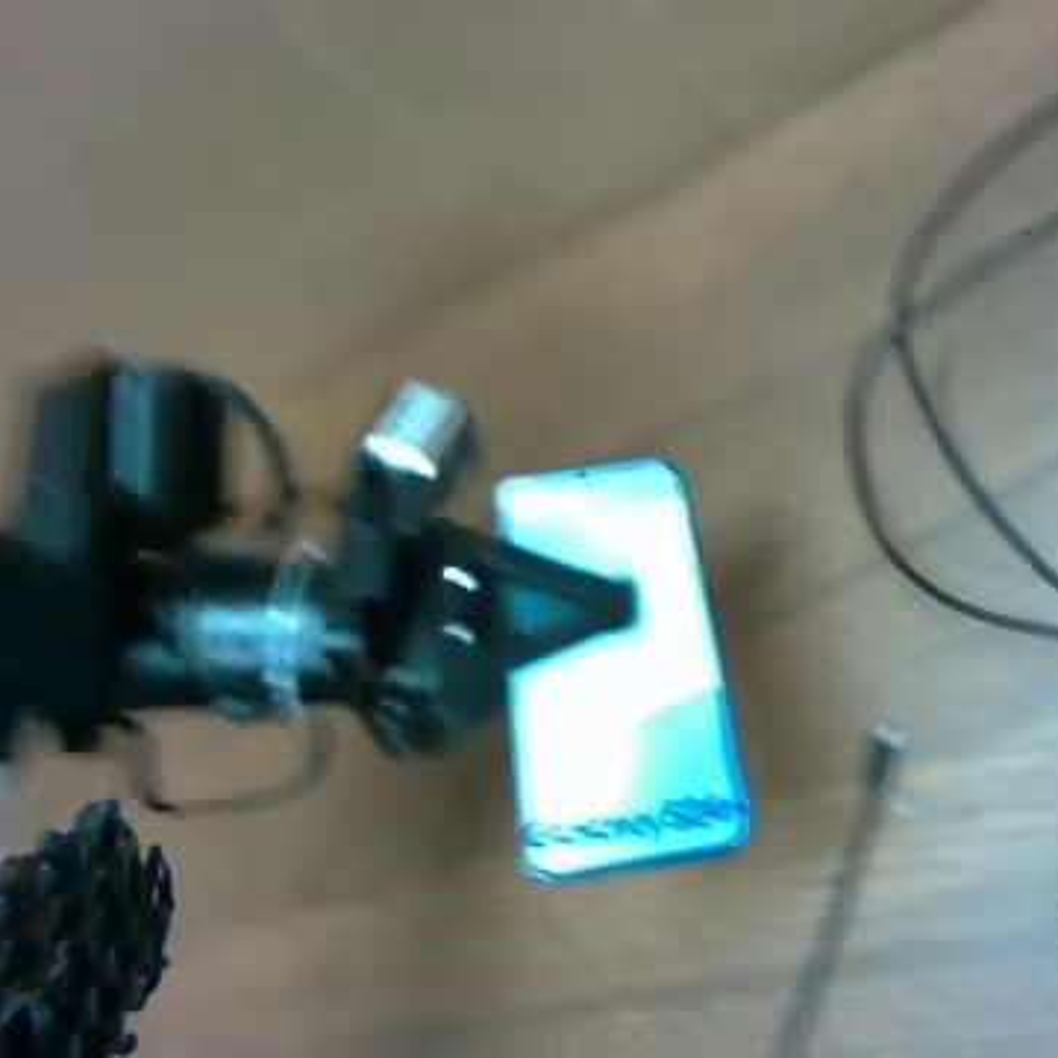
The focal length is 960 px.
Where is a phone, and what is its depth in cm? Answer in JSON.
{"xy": [627, 747], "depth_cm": 33.1}
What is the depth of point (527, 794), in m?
0.328
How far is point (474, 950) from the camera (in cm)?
51.9
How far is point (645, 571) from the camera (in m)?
0.363
